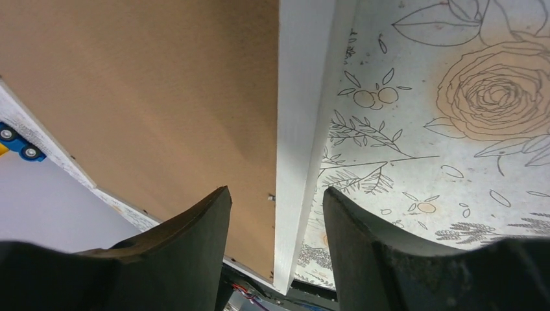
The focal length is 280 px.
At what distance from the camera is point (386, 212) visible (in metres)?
0.18

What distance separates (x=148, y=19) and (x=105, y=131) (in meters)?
0.16

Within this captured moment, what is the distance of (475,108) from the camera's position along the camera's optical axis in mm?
105

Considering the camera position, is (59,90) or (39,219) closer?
(59,90)

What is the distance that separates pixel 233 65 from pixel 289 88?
0.03 m

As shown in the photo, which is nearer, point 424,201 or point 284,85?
point 284,85

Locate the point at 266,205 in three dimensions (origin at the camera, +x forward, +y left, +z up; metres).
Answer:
(0.204, 0.008, -0.034)

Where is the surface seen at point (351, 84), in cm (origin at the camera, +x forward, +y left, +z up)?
(12.3, -3.2, 3.3)

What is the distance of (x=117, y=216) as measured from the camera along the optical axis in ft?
2.32

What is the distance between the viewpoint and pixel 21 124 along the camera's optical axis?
1.529 feet

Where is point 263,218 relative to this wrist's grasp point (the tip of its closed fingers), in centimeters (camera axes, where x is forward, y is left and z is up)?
(7.4, 1.0, -2.9)

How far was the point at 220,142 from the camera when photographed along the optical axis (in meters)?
0.17

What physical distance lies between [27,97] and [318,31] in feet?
1.10

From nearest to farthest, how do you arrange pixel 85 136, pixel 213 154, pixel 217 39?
pixel 217 39 → pixel 213 154 → pixel 85 136

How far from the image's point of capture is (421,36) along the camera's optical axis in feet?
0.32

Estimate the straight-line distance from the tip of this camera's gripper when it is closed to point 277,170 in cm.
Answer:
1.3

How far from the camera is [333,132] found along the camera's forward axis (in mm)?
149

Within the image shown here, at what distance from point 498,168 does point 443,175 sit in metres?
0.02

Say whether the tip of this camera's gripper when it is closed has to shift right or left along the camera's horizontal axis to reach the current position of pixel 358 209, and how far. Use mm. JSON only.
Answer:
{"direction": "right", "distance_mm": 32}

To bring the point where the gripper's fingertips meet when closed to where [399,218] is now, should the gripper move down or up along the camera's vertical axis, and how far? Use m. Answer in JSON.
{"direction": "down", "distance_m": 0.019}

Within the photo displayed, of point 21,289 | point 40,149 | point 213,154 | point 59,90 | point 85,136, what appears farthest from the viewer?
point 40,149

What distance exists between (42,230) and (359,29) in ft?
2.50

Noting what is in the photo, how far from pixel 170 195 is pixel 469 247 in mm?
262

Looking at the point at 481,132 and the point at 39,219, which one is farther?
the point at 39,219

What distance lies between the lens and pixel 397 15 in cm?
9.5

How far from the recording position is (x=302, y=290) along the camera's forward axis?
402 millimetres

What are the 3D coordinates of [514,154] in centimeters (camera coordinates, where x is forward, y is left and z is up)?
(11.1, -9.5, 0.2)
